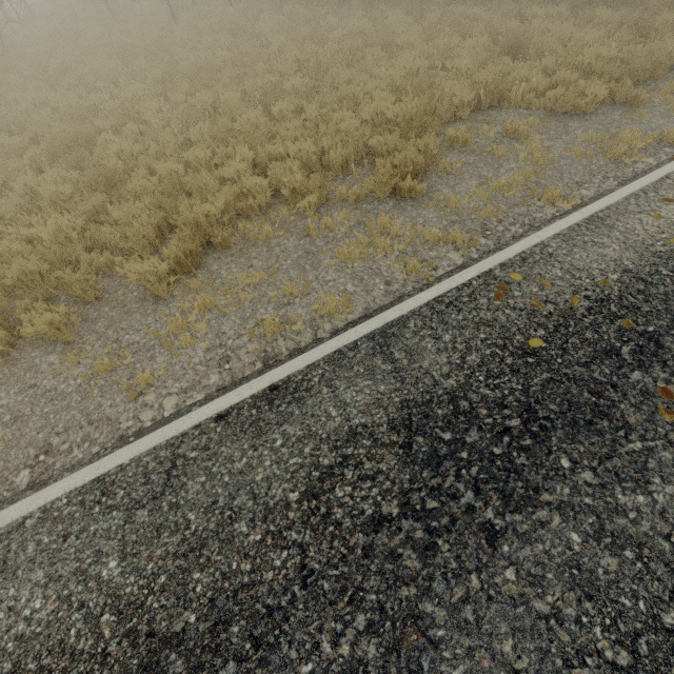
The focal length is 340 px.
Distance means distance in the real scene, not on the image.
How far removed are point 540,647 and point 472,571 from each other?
501mm

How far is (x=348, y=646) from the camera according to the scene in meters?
2.18

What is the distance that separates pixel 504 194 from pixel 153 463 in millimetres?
5977

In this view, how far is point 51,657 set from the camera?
2.32 meters

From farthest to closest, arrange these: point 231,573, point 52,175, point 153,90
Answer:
point 153,90 → point 52,175 → point 231,573

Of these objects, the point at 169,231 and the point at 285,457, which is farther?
the point at 169,231

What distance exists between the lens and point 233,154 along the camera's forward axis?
22.2 ft

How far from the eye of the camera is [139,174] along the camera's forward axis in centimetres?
674

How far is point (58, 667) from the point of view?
89.7 inches

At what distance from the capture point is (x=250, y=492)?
9.34ft

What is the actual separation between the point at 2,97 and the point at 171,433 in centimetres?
1345

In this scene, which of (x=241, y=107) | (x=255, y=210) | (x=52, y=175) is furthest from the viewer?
(x=241, y=107)

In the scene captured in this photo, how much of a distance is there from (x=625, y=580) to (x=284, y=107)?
916 cm

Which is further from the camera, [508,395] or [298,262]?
[298,262]

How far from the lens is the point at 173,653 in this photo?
88.7 inches

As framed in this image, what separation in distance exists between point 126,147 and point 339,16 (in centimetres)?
1078

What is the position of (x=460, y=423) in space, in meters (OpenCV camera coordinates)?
(1.10, 0.77, 3.00)

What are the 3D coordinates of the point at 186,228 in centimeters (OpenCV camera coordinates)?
(-211, -153, 473)

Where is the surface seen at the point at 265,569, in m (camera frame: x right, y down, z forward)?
(-0.53, 1.72, 2.49)

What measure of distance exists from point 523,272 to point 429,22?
11.7 m

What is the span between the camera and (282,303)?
441 centimetres

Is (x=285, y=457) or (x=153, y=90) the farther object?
(x=153, y=90)

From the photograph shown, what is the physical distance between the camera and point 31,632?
2.42 meters
